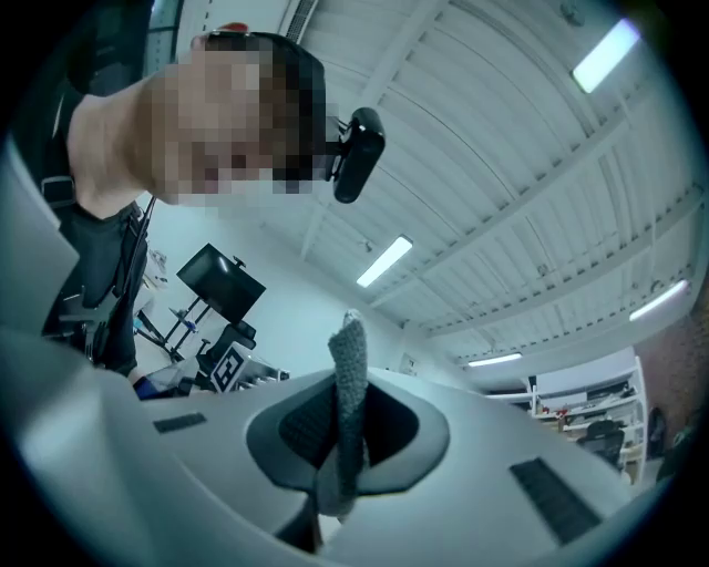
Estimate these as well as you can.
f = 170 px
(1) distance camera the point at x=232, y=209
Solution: 296 centimeters.
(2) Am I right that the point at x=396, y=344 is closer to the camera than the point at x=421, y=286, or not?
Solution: No.
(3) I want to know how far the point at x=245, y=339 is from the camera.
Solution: 217 centimeters.
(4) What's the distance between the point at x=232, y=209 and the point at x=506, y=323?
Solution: 603 centimeters.
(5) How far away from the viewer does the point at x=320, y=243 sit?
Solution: 303 centimeters.
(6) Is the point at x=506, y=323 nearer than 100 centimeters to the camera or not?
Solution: No.
